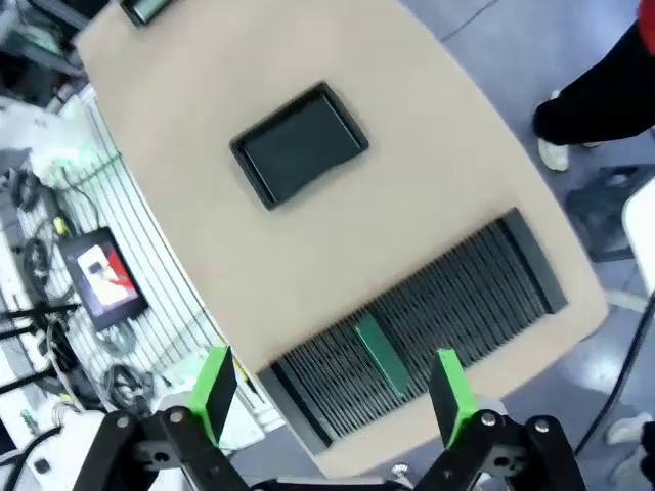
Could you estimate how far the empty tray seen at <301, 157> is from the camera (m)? It's roughly 0.582m from the lens.
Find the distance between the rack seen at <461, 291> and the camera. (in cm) The depth is 53.3cm.
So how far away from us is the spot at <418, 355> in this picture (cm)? Its depth is about 54.8cm.
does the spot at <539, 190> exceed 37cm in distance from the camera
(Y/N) Y
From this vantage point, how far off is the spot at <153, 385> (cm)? Somewhere near 77.5cm.
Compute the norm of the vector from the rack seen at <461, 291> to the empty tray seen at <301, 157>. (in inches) The distance is about 13.1in.
